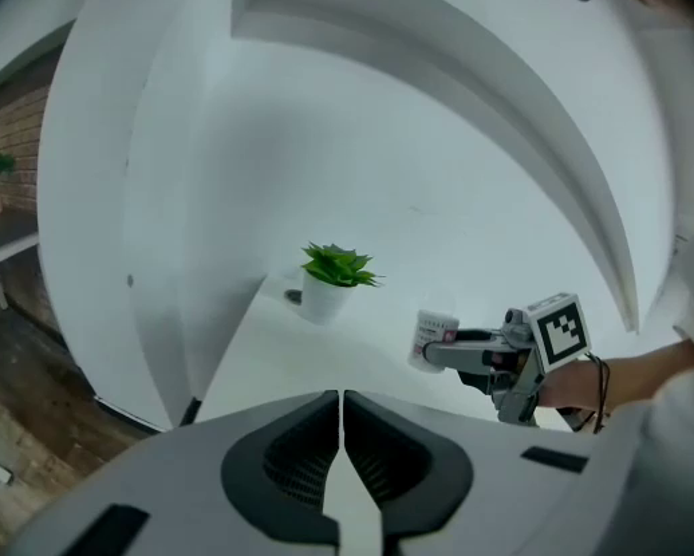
Question: How far into the scene is the spot at pixel (326, 243), counting from the camera? Roughly is fine. Tell me briefly.
Answer: The depth is 0.51 meters.

Question: What's the z-distance of the spot at pixel (278, 141) from the camera? Roughly is fine. Tell me briefly.
Answer: 0.40 meters or so.

Question: The spot at pixel (403, 156) — depth? Roughly is fine. Tell me briefly.
Answer: 0.45 meters or so.

Question: How much distance separates the camera from the spot at pixel (298, 327)? Roughly is fine. Tell me briefly.
Answer: It's about 0.36 meters away.

Question: Ranking the spot at pixel (219, 282) and the spot at pixel (243, 192) by distance from the camera, which comes out farther? Tell me briefly.
Answer: That would be the spot at pixel (219, 282).

Question: Say whether the spot at pixel (316, 186) is located less than 0.3 meters from the camera that shot this. Yes or no?
Answer: no

